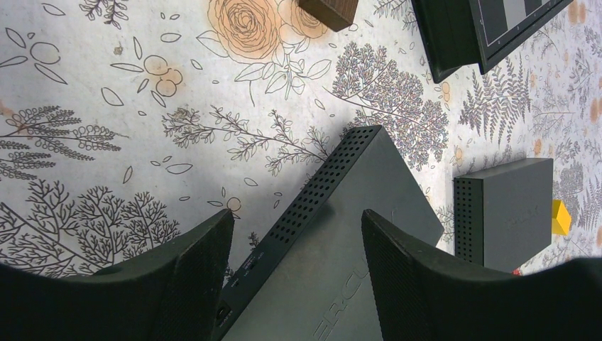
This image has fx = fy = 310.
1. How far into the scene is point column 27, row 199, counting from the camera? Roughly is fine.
4 inches.
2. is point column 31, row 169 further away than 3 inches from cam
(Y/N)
Y.
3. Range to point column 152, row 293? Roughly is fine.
3 inches.
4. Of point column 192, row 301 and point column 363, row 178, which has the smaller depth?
Point column 192, row 301.
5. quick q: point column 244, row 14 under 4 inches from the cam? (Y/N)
N.
